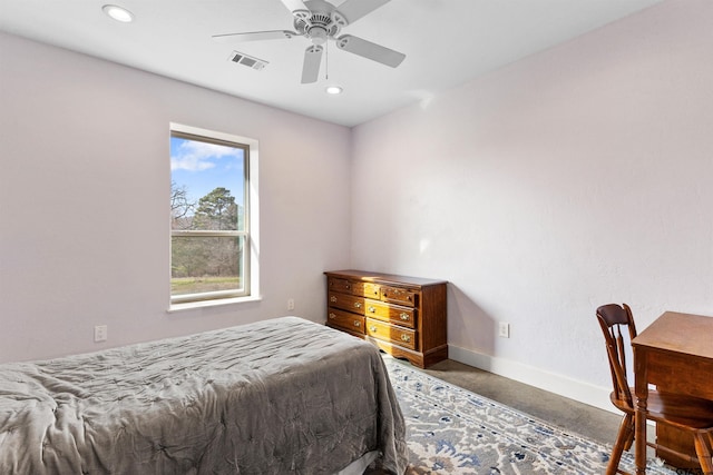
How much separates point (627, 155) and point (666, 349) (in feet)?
4.90

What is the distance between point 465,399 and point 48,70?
3.99m

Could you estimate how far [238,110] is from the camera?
3.50m

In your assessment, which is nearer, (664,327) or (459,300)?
(664,327)

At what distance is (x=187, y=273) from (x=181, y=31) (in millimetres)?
2122

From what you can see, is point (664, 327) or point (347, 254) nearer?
point (664, 327)

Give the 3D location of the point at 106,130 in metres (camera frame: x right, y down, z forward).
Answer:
(-2.07, -0.88, 2.77)

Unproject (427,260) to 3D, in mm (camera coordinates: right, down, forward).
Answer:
(747, 247, 3539)

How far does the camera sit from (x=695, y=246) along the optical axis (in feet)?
6.62

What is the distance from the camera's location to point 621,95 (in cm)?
229

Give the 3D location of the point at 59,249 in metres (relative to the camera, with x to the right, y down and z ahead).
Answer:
(-2.28, 0.09, 2.57)

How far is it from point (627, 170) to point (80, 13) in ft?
12.4

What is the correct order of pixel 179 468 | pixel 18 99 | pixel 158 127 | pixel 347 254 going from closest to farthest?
pixel 179 468 → pixel 18 99 → pixel 158 127 → pixel 347 254

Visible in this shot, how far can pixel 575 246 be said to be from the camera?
2494 millimetres

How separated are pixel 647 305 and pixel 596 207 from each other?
28.1 inches

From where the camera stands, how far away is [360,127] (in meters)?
4.34

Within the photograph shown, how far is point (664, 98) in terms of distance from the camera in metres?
2.12

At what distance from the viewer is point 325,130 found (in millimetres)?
4230

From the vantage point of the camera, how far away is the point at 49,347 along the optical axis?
2.54 m

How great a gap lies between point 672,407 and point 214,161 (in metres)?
3.90

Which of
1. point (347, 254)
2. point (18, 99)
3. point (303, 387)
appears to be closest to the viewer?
point (303, 387)

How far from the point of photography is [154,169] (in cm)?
302

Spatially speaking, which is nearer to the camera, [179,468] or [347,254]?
[179,468]
